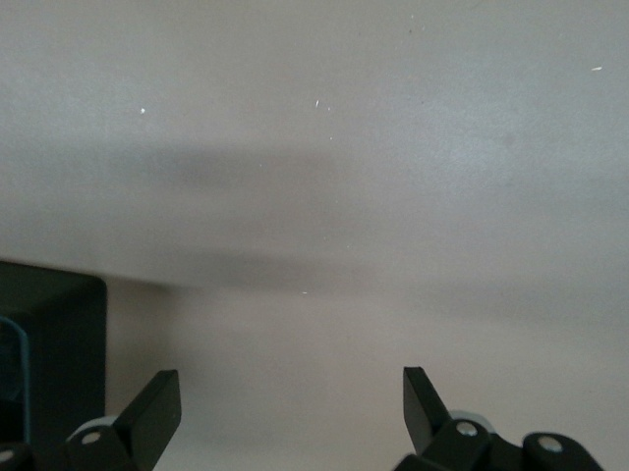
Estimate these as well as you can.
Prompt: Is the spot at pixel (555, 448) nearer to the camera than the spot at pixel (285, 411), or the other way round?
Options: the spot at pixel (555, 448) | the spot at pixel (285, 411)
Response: the spot at pixel (555, 448)

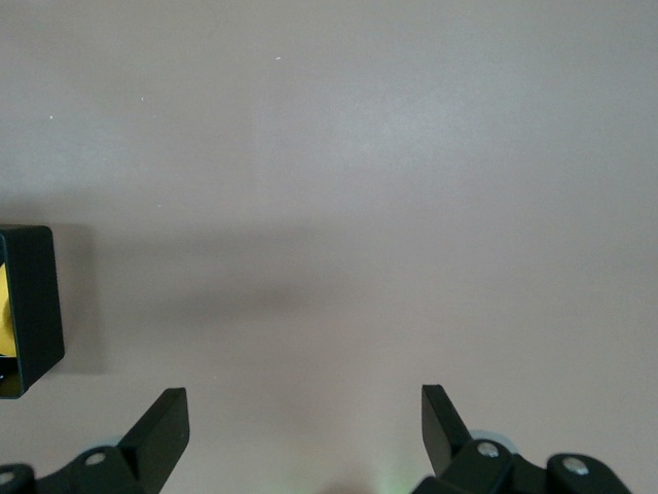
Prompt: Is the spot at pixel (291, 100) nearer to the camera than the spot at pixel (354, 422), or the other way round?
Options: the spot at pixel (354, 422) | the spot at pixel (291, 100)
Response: the spot at pixel (291, 100)

